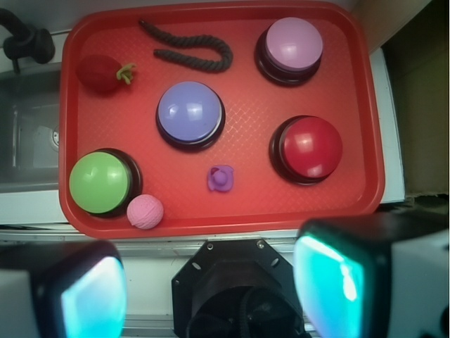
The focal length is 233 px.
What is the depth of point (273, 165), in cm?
28.8
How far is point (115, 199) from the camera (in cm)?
25.2
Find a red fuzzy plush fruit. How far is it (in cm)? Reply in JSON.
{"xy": [100, 72], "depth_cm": 26.4}
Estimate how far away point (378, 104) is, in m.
0.300
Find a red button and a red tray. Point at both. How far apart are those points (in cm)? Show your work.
Red button: pixel (307, 147), depth ≈ 25.7 cm
Red tray: pixel (225, 223), depth ≈ 27.6 cm
Offset across the image ≈ 12.7 cm
Depth offset = 27.6 - 25.7 = 1.9 cm
Total distance = √(offset across the image² + depth offset²) = √(12.7² + 1.9²) = 12.8 cm
